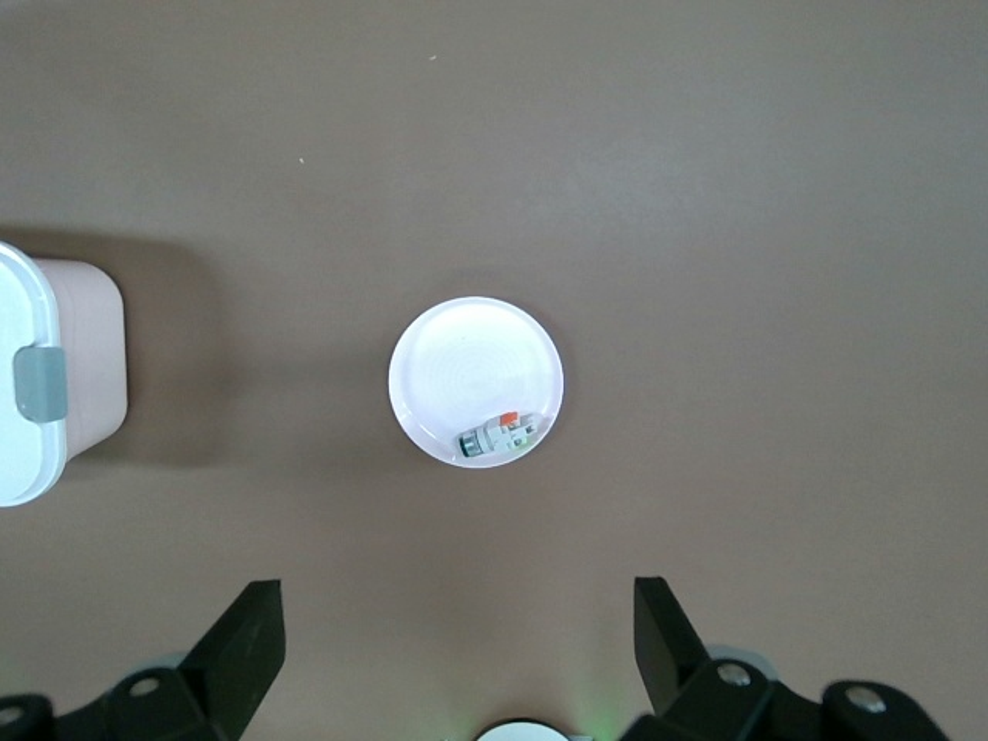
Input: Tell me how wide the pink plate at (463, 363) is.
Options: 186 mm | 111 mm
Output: 186 mm
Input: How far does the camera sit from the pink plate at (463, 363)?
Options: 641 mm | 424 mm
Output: 641 mm
